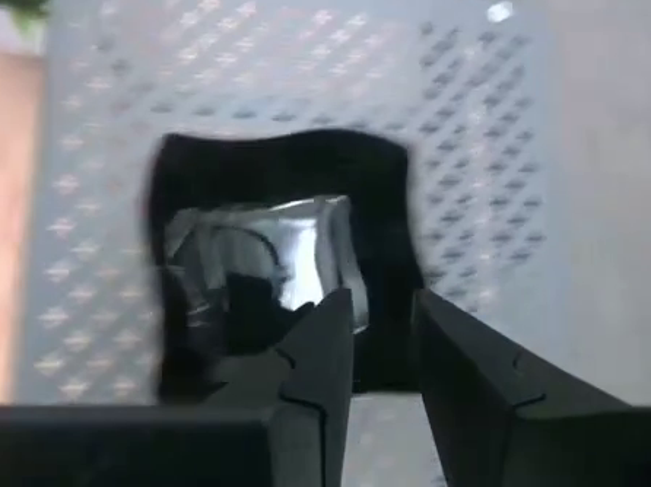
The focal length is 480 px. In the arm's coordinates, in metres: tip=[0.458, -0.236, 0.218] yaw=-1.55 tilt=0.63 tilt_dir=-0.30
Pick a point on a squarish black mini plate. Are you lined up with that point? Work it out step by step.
Squarish black mini plate: pixel (374, 203)
Going straight down, the gripper lands at: (318, 321)
Offset right in the picture: about 0.020 m
Offset up in the picture: about 0.045 m
Picture right, in the arm's axes = (cos(yaw), sin(yaw)) = (cos(-1.55), sin(-1.55)) = (0.021, -1.000)
Picture up, in the arm's axes = (-sin(yaw), cos(yaw)) = (1.000, 0.021)
Move = offset right * picture right + offset up * picture up = 0.020 * (0.021, -1.000) + 0.045 * (1.000, 0.021) = (0.045, -0.019) m
New position = tip + move = (0.458, -0.236) + (0.045, -0.019) = (0.503, -0.255) m
Distance to move = sqrt(0.045^2 + (-0.019)^2) = 0.049 m
Lined up (within 0.02 m)? 0.049 >= 0.02, so no
